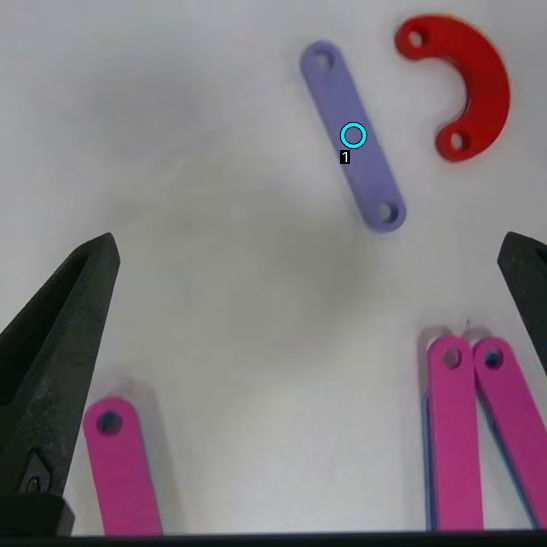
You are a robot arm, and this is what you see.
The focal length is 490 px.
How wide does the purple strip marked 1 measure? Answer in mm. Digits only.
19

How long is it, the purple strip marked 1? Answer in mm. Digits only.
88

